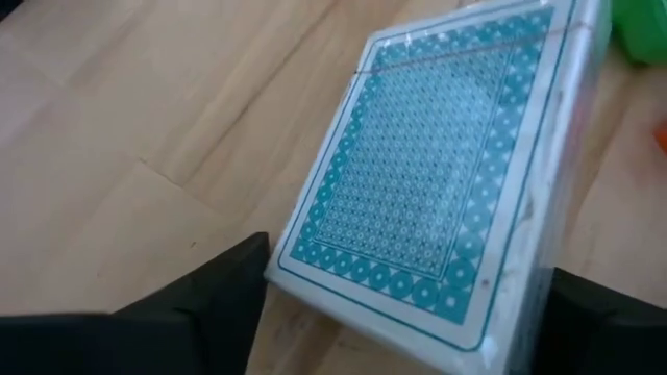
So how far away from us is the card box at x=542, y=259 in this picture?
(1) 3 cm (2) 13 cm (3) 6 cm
(3)
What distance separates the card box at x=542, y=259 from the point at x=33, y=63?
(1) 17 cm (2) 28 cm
(1)
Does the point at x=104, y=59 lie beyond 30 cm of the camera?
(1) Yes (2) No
(2)
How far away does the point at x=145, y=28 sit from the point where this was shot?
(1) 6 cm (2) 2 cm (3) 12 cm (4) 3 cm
(3)
